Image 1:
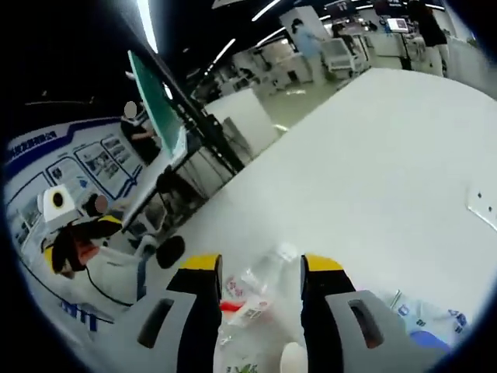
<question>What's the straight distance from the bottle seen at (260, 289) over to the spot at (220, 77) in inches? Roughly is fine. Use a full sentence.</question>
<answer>The vector from the bottle seen at (260, 289) to the spot at (220, 77) has a length of 201 inches.</answer>
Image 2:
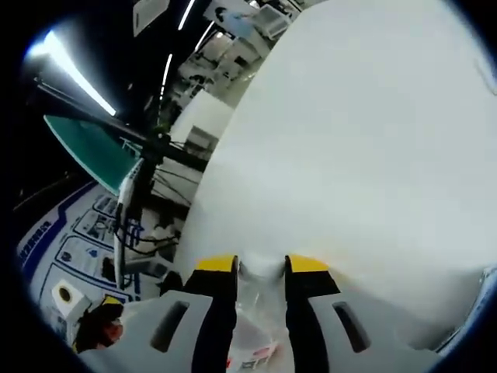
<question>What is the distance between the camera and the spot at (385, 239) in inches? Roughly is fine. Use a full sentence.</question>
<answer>The scene depth at the spot at (385, 239) is 3 inches.</answer>
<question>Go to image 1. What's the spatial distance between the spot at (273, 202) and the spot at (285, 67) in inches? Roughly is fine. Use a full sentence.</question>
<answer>The distance separating the spot at (273, 202) and the spot at (285, 67) is roughly 180 inches.</answer>
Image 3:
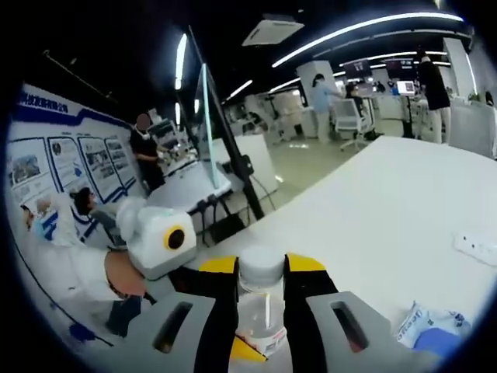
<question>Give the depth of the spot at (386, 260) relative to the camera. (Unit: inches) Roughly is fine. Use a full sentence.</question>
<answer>The estimated depth of the spot at (386, 260) from the camera is 8 inches.</answer>
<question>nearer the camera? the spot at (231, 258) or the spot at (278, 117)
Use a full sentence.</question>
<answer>Of the spot at (231, 258) and the spot at (278, 117), nearest the camera position is the spot at (231, 258).</answer>
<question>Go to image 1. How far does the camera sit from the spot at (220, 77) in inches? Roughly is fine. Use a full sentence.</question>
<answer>The spot at (220, 77) sits 159 inches from the camera.</answer>
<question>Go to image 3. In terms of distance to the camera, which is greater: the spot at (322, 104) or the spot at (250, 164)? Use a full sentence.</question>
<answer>Looking at the spot at (322, 104) and the spot at (250, 164), the one further back is the spot at (322, 104).</answer>
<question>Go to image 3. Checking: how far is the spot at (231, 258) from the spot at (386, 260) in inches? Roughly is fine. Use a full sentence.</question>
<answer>The distance from the spot at (231, 258) to the spot at (386, 260) is 11 inches.</answer>
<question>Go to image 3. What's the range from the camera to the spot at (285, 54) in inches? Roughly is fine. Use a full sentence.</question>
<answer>From the lens, the spot at (285, 54) is about 143 inches away.</answer>
